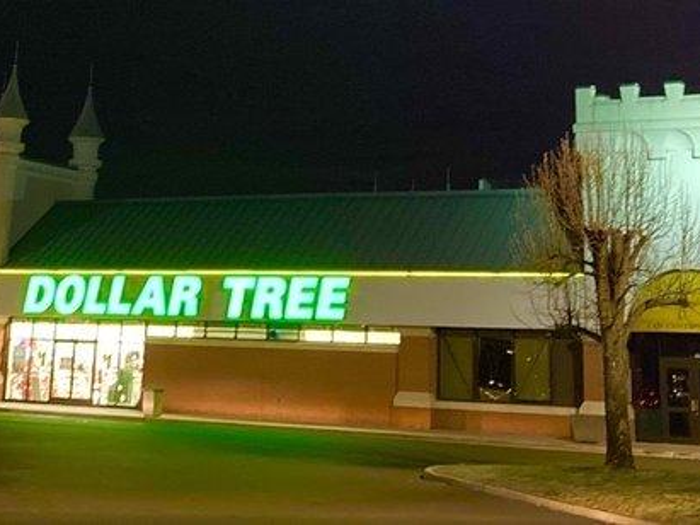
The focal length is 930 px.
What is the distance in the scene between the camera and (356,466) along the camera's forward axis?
20.4 meters

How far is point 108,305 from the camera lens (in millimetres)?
36086

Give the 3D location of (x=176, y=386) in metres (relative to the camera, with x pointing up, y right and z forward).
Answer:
(-4.66, -6.55, 35.36)

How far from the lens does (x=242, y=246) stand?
3541 cm

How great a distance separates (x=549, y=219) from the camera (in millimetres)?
22117

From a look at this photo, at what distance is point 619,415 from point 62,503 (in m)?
11.1

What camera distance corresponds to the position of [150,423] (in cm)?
3194

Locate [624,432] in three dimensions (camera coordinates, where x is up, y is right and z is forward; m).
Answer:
(-3.45, 5.59, 18.95)

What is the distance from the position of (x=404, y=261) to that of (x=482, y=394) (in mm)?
5246

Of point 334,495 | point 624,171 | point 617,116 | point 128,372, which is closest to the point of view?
point 334,495

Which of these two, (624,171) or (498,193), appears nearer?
(624,171)

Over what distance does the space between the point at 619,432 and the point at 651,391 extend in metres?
11.5

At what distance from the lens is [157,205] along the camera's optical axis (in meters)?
39.5

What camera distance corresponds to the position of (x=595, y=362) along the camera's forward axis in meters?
28.9

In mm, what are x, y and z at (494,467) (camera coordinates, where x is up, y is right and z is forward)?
(-4167, 2940, 18925)

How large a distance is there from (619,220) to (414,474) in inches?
308

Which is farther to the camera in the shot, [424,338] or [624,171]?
[424,338]

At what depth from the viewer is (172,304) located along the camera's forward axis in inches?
1382

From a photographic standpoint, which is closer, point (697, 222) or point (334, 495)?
point (334, 495)

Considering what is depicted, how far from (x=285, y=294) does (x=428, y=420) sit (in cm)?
682

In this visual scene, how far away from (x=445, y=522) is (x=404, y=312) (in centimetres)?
1906

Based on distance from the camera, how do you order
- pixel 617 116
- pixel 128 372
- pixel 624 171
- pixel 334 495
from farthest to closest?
pixel 128 372
pixel 617 116
pixel 624 171
pixel 334 495

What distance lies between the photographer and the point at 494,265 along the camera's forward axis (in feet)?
101
